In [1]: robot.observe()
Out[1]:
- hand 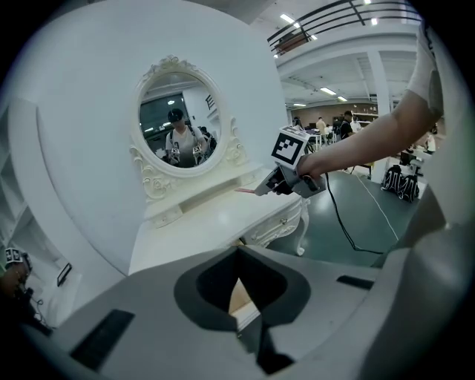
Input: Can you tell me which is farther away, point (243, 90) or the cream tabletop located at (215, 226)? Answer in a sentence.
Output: That would be point (243, 90).
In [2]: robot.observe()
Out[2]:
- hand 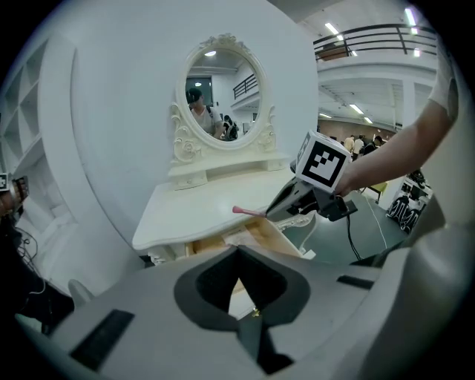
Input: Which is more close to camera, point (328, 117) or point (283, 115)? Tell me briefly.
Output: Looks like point (283, 115).
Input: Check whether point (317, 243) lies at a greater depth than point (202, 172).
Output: Yes
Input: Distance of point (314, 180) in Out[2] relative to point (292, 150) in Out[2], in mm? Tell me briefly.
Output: Estimated: 873 millimetres.
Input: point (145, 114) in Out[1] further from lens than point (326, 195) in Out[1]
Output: No
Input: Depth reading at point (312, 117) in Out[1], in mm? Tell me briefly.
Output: About 4385 millimetres from the camera.
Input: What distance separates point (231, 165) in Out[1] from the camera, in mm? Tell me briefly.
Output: About 736 millimetres from the camera.
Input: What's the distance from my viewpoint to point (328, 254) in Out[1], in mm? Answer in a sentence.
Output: It's roughly 810 millimetres from the lens.
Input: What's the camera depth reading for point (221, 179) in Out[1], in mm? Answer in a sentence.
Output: I'd say 635 millimetres.
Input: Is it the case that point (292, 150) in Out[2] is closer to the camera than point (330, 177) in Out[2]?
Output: No
